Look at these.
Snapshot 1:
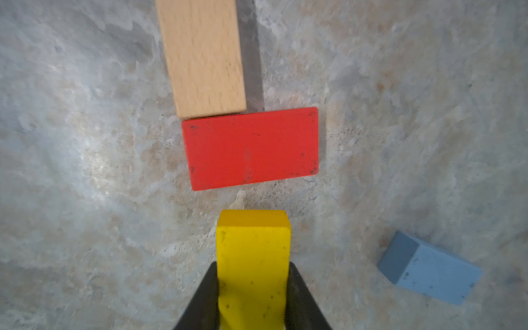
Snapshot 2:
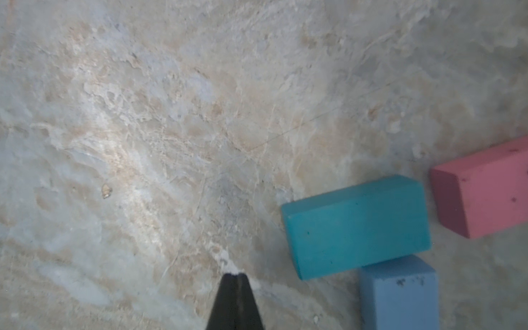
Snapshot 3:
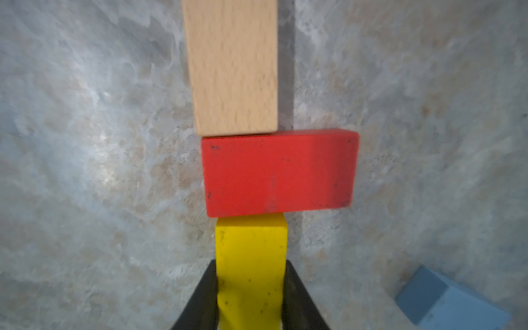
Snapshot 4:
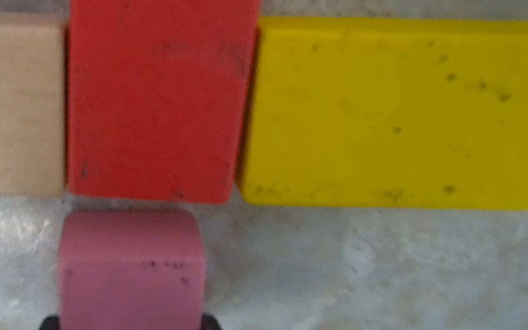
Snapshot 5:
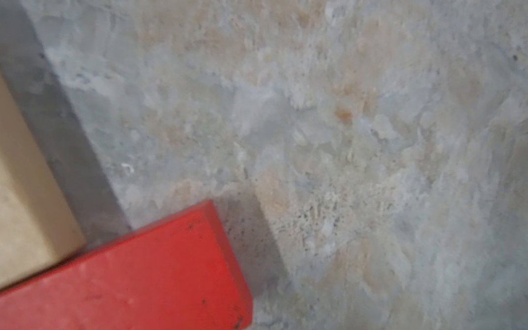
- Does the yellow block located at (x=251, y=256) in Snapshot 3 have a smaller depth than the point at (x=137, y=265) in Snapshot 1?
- yes
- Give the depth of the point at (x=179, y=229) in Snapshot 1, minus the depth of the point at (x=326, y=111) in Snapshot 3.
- 21 millimetres
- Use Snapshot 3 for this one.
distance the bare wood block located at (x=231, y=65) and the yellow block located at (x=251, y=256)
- around 69 millimetres
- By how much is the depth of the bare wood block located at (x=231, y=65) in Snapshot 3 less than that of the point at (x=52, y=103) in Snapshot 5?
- 30 millimetres
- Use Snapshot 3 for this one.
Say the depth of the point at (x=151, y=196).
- around 84 millimetres
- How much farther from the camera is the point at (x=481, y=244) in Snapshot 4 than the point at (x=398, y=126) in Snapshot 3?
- 32 millimetres
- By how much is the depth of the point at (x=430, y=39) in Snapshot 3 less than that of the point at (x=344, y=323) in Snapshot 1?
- 67 millimetres
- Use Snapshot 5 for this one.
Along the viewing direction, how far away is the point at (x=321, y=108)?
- around 94 millimetres
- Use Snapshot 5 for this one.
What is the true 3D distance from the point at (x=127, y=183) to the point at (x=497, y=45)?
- around 113 millimetres
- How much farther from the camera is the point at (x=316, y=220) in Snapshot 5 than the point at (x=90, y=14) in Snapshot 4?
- 36 millimetres
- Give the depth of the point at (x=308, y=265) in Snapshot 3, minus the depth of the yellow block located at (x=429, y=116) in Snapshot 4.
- 22 millimetres
